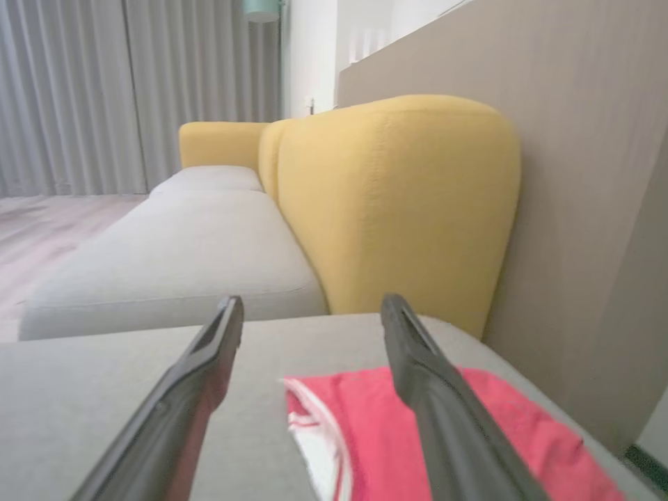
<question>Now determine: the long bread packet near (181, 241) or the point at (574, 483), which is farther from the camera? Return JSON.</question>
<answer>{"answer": null}</answer>
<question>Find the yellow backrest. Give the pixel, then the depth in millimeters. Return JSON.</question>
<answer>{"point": [396, 209], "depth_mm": 582}</answer>
